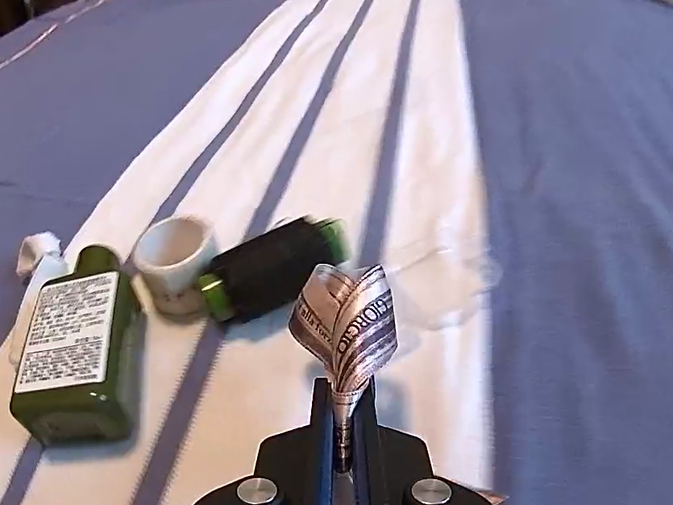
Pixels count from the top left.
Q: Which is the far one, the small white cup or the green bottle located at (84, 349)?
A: small white cup
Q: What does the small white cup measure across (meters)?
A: 0.030
